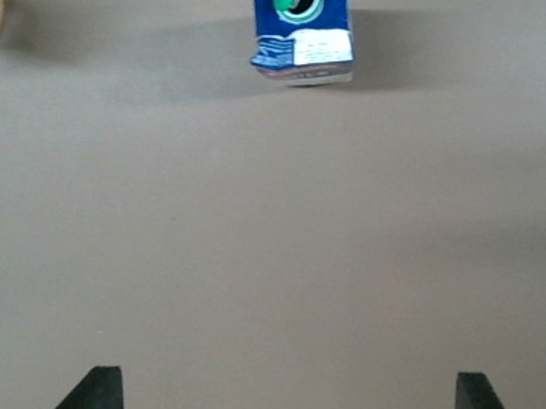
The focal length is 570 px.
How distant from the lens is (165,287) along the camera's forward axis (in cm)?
63.3

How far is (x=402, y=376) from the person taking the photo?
623mm

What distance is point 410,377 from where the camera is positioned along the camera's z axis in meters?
0.622

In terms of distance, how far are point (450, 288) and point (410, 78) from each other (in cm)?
22.9

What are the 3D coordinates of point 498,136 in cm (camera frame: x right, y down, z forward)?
(23.5, -7.1, 57.0)

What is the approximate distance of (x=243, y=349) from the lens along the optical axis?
636 millimetres

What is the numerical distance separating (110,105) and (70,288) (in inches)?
8.08

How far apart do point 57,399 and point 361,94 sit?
481mm

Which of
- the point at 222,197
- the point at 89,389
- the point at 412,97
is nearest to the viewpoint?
the point at 89,389

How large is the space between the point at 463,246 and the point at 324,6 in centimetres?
32.4

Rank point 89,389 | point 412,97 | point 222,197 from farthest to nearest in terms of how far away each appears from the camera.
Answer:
point 222,197 → point 412,97 → point 89,389

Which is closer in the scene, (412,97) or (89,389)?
(89,389)

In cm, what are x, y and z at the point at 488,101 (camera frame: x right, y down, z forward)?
(22.3, -10.7, 56.5)

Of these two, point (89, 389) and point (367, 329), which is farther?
point (367, 329)

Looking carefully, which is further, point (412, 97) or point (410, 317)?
point (410, 317)

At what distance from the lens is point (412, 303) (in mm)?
608

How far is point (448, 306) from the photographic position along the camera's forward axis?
605 mm

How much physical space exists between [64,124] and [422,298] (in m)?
0.424

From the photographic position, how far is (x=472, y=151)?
1.886ft

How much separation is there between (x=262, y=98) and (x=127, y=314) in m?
0.280

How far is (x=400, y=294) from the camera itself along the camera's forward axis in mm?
608

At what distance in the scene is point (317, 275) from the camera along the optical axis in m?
0.614

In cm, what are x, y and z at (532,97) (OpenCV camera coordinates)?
(26.8, -11.1, 55.9)
